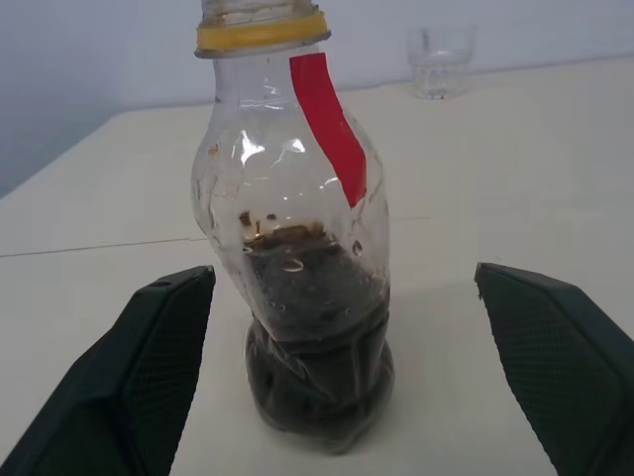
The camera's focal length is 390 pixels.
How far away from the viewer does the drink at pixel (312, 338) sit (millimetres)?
The depth is 119 mm.
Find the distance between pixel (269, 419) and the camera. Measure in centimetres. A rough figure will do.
16 cm from the camera.
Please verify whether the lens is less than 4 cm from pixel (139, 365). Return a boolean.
False
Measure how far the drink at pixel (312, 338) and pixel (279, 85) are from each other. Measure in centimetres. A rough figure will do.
I get 7 cm.
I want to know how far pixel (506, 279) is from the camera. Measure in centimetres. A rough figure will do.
That's 9 cm.
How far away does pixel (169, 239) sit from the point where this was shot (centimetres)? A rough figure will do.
About 31 cm from the camera.
